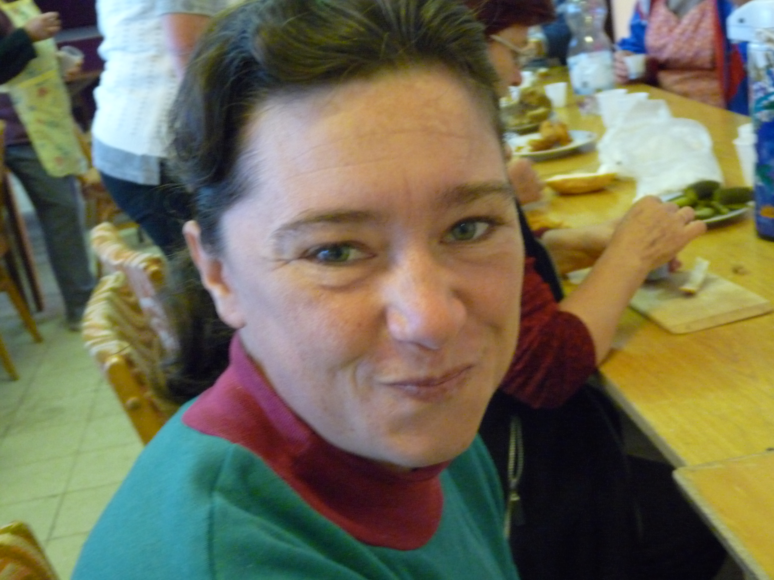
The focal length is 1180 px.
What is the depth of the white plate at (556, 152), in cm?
262.0
